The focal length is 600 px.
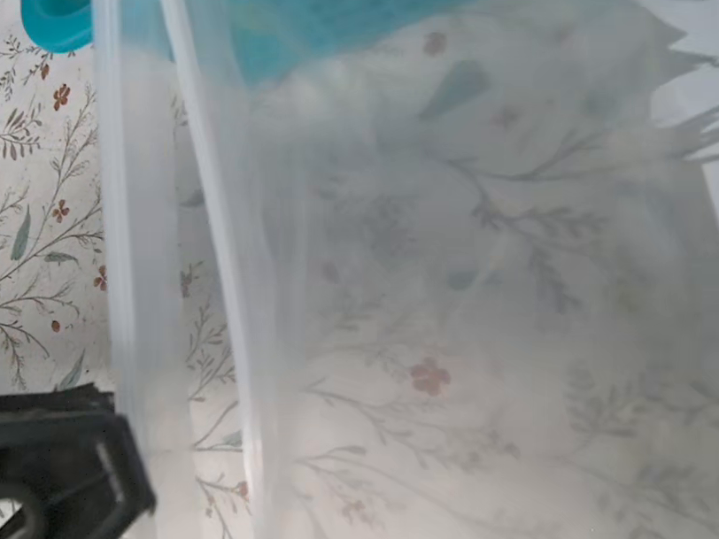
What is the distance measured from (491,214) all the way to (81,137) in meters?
0.257

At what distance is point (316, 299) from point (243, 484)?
0.272 ft

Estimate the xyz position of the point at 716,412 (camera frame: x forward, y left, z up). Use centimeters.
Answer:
(20.2, -10.9, -4.2)

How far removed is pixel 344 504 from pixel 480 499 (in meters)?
0.053

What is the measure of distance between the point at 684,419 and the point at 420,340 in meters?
0.089

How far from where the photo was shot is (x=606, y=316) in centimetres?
22.0

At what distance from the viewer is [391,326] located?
249 millimetres

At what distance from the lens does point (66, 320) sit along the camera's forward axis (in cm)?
32.2

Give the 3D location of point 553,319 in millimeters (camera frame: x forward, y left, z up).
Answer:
(226, -68, -18)

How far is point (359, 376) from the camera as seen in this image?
24.9 cm

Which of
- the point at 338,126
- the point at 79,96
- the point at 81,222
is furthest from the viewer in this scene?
the point at 79,96

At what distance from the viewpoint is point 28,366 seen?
32.5 centimetres

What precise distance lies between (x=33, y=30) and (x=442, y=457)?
8.76 inches

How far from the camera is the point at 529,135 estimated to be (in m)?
0.247

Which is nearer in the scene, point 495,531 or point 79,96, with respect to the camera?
point 495,531

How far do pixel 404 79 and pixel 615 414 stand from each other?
15.6 cm

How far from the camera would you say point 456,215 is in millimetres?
250

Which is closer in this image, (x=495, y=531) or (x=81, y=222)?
(x=495, y=531)

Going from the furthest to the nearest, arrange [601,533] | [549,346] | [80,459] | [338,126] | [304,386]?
[338,126], [304,386], [549,346], [601,533], [80,459]

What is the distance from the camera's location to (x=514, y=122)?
25.1 centimetres

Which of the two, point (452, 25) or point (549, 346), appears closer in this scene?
point (549, 346)

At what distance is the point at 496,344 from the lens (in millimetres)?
231

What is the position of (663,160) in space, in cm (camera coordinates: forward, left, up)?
(22.7, -10.3, 3.5)
